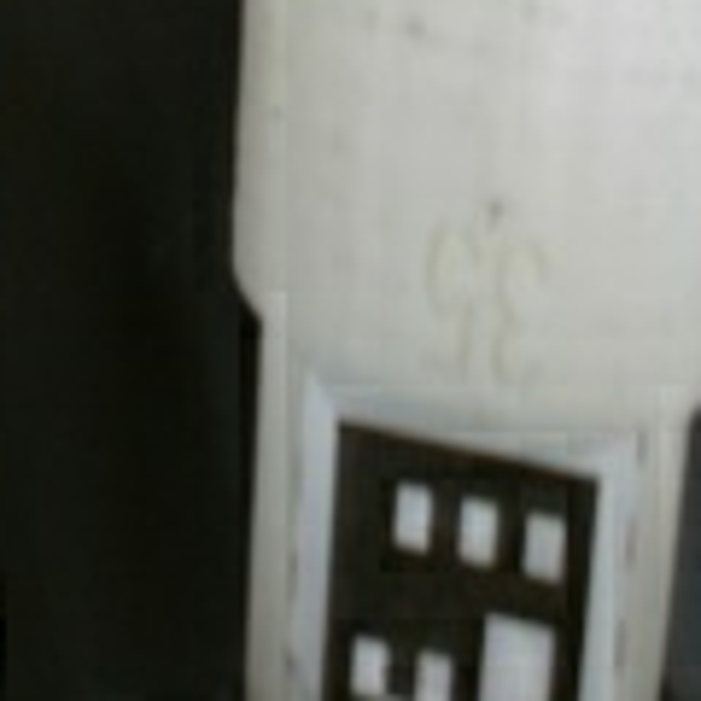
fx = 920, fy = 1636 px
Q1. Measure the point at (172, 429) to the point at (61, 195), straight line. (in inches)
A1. 0.9 in

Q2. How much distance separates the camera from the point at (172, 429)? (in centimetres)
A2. 12.9 cm

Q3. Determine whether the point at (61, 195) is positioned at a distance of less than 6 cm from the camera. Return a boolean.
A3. False

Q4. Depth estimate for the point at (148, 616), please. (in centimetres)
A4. 13.1 cm

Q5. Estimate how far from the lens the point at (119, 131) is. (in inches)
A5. 5.0 in

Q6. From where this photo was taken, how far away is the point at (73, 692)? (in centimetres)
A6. 13.3 cm

